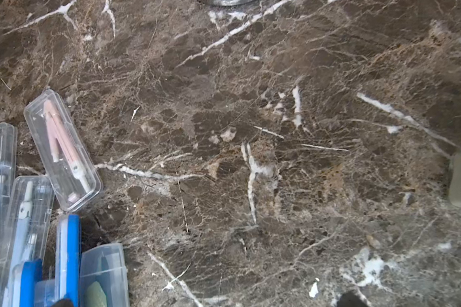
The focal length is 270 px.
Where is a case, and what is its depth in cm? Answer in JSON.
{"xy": [70, 169], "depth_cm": 28.7}
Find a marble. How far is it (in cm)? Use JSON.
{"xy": [273, 122], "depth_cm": 25.7}
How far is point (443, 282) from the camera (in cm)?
19.8
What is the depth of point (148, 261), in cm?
25.5
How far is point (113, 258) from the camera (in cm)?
24.7
